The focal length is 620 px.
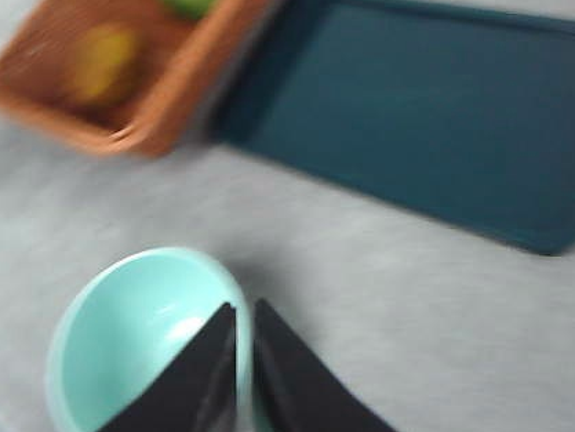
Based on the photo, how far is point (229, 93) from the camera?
0.487m

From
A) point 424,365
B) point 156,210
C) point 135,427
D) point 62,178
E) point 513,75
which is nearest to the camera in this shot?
point 135,427

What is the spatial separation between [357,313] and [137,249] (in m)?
0.171

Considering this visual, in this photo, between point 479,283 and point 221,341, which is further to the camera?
point 479,283

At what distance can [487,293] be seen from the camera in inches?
14.33

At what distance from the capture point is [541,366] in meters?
0.340

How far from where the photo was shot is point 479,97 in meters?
0.417

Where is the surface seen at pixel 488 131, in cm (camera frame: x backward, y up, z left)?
(-40.4, 5.4, -12.7)

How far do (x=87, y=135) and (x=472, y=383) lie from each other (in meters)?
0.293

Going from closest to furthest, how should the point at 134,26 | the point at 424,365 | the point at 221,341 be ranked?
the point at 221,341, the point at 424,365, the point at 134,26

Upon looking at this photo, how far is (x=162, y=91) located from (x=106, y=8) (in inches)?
7.25

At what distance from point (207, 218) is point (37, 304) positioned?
0.143 meters

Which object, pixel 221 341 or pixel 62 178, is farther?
pixel 62 178

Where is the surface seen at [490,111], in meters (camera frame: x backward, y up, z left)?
(-0.410, 0.068, -0.130)

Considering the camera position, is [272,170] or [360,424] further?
[272,170]

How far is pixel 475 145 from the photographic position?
15.85 inches

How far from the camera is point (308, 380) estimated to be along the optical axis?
92 millimetres

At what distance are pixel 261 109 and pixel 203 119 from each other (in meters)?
0.051

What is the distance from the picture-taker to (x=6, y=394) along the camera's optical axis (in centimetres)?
43.0

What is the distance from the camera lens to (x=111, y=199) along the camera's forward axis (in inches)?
18.93

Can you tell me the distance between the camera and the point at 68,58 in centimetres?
54.5

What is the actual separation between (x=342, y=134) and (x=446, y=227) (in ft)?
0.321

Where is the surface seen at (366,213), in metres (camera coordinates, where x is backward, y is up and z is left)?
(-0.409, 0.002, -0.051)
